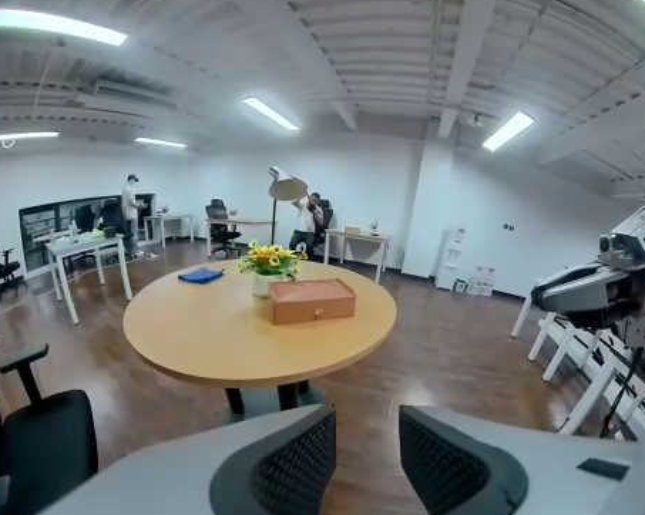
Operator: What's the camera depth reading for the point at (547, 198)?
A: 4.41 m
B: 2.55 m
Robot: B
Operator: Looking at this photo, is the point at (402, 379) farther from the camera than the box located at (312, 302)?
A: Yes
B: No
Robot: A
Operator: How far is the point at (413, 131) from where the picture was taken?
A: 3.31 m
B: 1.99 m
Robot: A
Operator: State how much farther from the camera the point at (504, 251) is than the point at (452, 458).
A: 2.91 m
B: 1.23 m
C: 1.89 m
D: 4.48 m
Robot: A
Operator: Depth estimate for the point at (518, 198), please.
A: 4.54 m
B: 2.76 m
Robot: B
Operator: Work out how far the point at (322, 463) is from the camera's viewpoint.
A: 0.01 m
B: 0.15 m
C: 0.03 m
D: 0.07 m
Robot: D
